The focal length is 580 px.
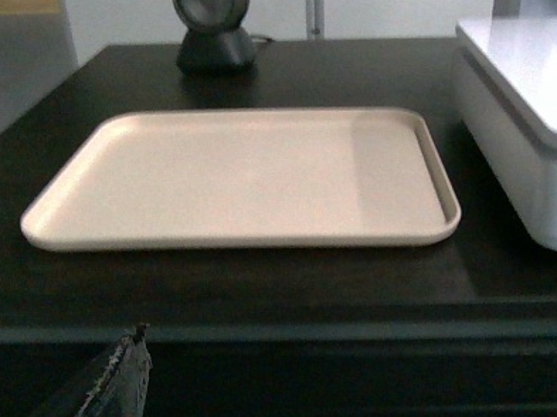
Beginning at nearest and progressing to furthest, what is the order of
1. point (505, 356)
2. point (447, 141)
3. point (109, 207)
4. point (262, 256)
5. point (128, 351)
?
point (128, 351)
point (505, 356)
point (262, 256)
point (109, 207)
point (447, 141)

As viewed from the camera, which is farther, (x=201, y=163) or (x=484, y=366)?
(x=201, y=163)

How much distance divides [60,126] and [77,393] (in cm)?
56.0

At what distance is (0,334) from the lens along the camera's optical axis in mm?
357

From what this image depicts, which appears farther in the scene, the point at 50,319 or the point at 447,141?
the point at 447,141

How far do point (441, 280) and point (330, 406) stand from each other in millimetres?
104

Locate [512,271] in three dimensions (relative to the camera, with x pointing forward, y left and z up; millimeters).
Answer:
(341, -144, -39)

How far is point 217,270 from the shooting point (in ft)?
1.21

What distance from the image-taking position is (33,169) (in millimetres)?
514

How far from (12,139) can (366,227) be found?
1.238ft

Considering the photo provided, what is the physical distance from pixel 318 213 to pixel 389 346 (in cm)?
11.8

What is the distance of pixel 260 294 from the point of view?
346 mm

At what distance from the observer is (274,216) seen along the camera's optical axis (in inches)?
16.31

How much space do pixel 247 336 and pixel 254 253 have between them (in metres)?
0.07

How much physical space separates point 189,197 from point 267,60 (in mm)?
370

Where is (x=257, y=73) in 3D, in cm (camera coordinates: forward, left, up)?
(71.2, 2.6, 16.9)

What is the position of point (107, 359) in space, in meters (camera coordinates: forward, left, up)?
(0.091, 0.026, -0.024)

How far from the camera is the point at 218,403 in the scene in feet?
1.17

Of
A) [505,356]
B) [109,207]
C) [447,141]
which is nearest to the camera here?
[505,356]

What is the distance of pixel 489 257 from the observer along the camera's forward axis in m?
0.35

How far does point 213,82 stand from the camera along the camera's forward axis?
0.69 metres

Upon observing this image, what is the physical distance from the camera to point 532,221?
1.113ft

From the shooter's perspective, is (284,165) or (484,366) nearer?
(484,366)
